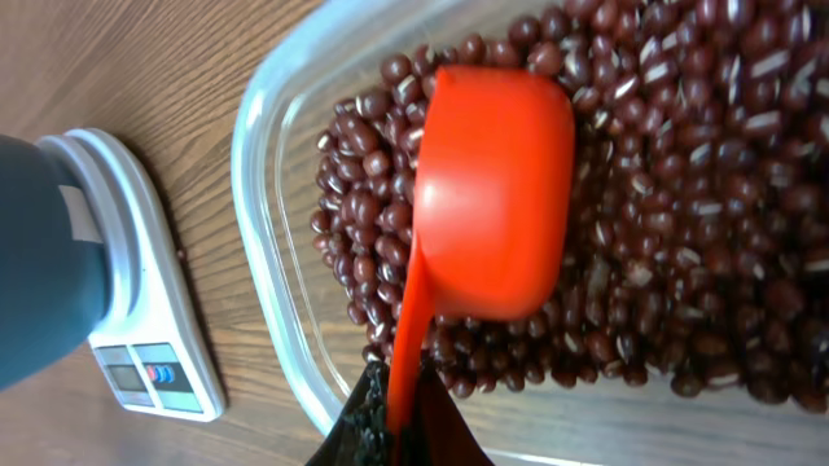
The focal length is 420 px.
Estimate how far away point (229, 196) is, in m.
0.244
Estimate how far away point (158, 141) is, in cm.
27.7
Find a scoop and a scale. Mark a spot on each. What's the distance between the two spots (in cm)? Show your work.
Scoop: pixel (499, 133), depth ≈ 7.9 cm
Scale: pixel (145, 338), depth ≈ 29.2 cm
Offset across the image ≈ 22.3 cm
Depth offset = 29.2 - 7.9 = 21.3 cm
Straight-line distance = √(offset across the image² + depth offset²) = √(22.3² + 21.3²) = 30.8 cm
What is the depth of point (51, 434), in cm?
57.4
